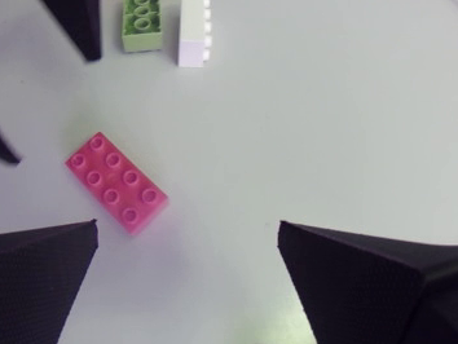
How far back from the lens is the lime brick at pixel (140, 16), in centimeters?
21.9
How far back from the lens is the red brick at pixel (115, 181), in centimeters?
16.9
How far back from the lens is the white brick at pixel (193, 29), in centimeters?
20.3
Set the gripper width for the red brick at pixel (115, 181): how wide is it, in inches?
1.2
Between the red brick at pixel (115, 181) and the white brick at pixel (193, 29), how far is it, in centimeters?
12.2
